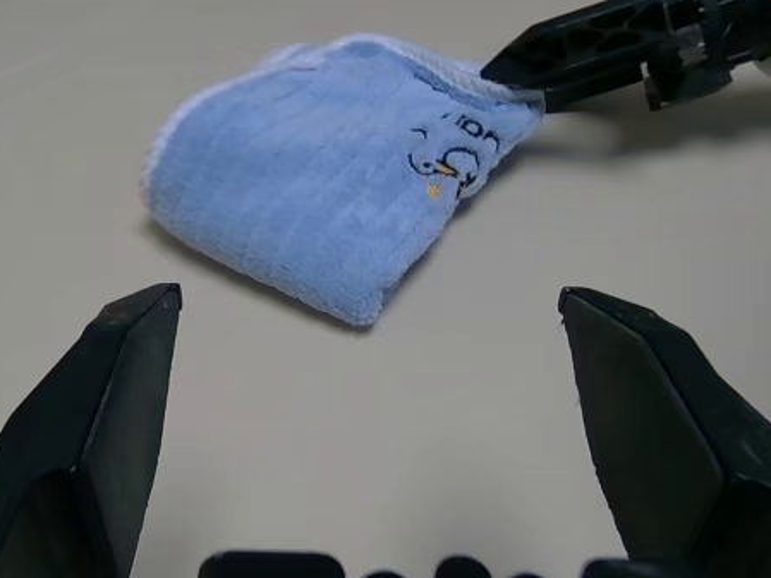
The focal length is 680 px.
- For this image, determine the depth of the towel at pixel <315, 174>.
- 266 millimetres
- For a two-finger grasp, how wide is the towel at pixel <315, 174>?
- 116 millimetres
